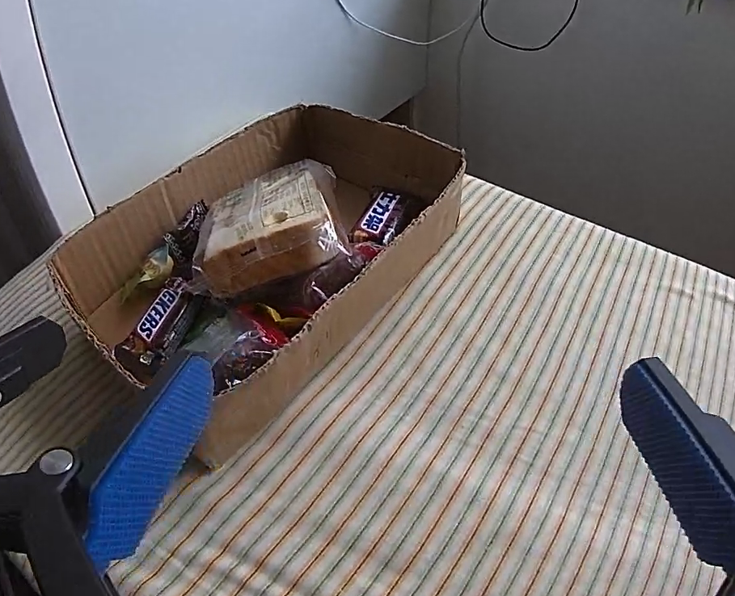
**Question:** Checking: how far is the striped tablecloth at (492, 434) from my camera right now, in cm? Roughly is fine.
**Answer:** I'd say 26 cm.

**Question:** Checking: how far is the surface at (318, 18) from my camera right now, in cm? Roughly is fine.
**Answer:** I'd say 53 cm.

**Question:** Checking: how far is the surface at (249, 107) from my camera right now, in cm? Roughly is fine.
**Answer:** I'd say 52 cm.

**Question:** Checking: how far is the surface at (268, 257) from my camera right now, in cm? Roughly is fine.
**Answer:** I'd say 28 cm.

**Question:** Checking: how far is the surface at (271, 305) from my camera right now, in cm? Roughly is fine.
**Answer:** I'd say 30 cm.

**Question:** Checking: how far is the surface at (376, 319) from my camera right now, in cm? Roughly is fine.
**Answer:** I'd say 32 cm.

